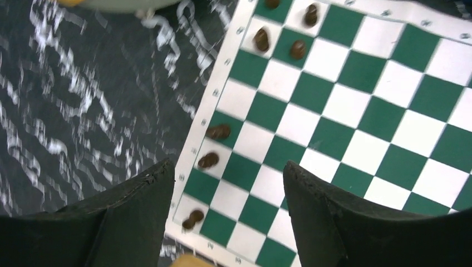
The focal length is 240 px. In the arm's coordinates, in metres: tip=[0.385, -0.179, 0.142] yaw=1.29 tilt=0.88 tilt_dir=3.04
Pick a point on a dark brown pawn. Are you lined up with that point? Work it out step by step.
Dark brown pawn: pixel (219, 132)
Spot straight below the gripper: (252, 150)
Offset right in the image: about -0.035 m
Offset up in the image: about 0.021 m
Image right, in the arm's axes = (cos(yaw), sin(yaw)) = (cos(1.29), sin(1.29)) = (0.277, 0.961)
Image up, in the arm's axes = (-sin(yaw), cos(yaw)) = (-0.961, 0.277)
Move = offset right * image right + offset up * image up = -0.035 * (0.277, 0.961) + 0.021 * (-0.961, 0.277) = (-0.030, -0.028) m
Target = tip + move = (0.385, -0.179) + (-0.030, -0.028) = (0.355, -0.207) m
Distance to move = sqrt((-0.030)^2 + (-0.028)^2) = 0.041 m
Lined up (within 0.02 m)? 0.041 >= 0.02, so no
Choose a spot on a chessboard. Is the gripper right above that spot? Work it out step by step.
Chessboard: pixel (338, 94)
Spot straight below the gripper: (252, 150)
Offset right in the image: about 0.090 m
Offset up in the image: about 0.060 m
Image right, in the arm's axes = (cos(yaw), sin(yaw)) = (cos(1.29), sin(1.29)) = (0.277, 0.961)
Image up, in the arm's axes = (-sin(yaw), cos(yaw)) = (-0.961, 0.277)
Move = offset right * image right + offset up * image up = 0.090 * (0.277, 0.961) + 0.060 * (-0.961, 0.277) = (-0.033, 0.103) m
Target = tip + move = (0.385, -0.179) + (-0.033, 0.103) = (0.352, -0.076) m
Distance to move = sqrt((-0.033)^2 + 0.103^2) = 0.108 m
Lined up (within 0.02 m)? 0.108 >= 0.02, so no
